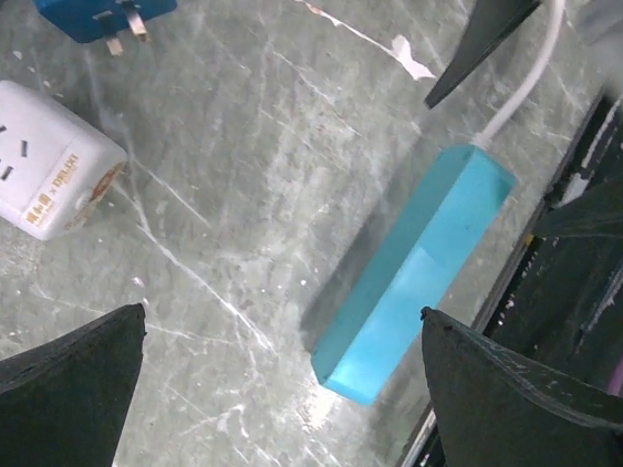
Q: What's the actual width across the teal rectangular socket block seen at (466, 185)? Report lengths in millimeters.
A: About 49 mm
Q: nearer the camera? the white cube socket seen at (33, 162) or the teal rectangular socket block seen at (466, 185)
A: The white cube socket
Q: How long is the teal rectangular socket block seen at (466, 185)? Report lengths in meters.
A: About 0.153 m
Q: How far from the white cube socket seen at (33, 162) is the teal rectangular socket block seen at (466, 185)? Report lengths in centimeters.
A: About 21.7 cm
